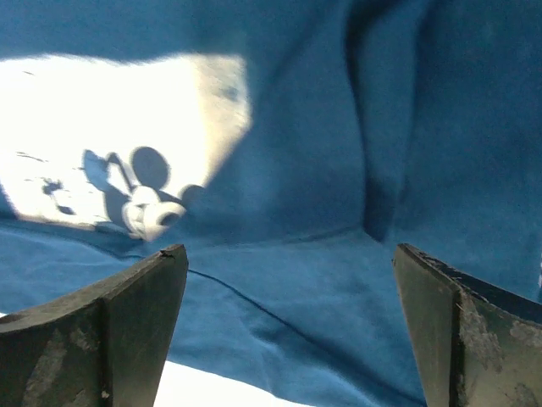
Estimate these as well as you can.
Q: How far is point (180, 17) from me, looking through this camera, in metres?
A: It's 0.162 m away.
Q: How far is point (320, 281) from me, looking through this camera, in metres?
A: It's 0.194 m away.
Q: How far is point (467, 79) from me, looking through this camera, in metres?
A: It's 0.131 m away.
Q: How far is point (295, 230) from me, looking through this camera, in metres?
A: It's 0.186 m away.
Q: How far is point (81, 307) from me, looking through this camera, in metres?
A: It's 0.085 m away.
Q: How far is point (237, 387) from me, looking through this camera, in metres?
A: It's 0.262 m away.
